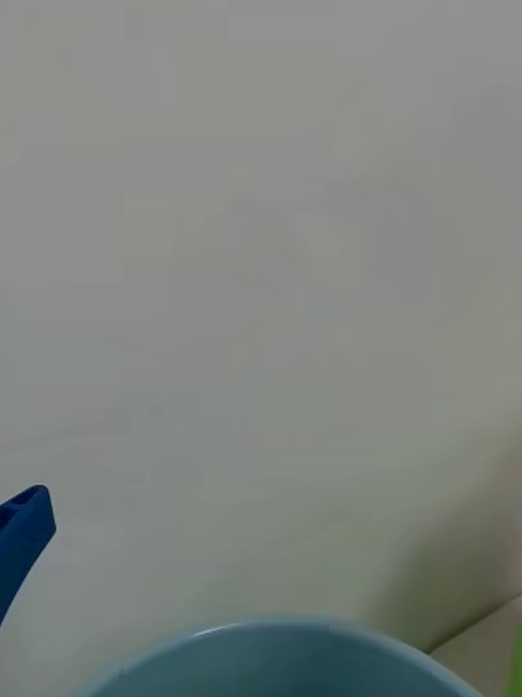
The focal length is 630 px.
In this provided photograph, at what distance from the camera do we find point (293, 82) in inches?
9.00

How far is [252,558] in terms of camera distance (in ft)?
1.053

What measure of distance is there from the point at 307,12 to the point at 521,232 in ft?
0.548

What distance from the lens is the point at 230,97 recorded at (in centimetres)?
22.0

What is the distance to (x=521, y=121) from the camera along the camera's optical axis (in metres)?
0.290

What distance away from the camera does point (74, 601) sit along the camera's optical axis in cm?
27.7

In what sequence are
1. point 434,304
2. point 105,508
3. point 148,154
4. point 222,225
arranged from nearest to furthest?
point 148,154 < point 222,225 < point 105,508 < point 434,304

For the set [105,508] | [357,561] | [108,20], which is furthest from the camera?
[357,561]

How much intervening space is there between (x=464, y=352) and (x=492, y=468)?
104 mm

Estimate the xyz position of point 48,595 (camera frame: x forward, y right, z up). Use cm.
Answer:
(26.9, -8.7, -10.1)

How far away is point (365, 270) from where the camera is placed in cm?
28.0

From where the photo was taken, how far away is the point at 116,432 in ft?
0.827

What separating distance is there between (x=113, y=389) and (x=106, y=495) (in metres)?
0.048

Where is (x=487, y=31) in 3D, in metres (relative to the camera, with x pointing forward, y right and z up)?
(0.261, 0.098, 0.138)

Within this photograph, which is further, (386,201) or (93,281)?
(386,201)

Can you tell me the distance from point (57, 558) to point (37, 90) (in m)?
0.178

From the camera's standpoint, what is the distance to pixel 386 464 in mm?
341

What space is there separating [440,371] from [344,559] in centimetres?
12.0

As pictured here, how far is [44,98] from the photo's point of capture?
0.635ft

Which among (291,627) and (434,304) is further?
(434,304)

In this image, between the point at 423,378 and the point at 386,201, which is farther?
the point at 423,378

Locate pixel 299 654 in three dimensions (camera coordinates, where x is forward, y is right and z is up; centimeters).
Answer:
(22.7, 1.4, -10.8)

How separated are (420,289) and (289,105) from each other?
0.115m
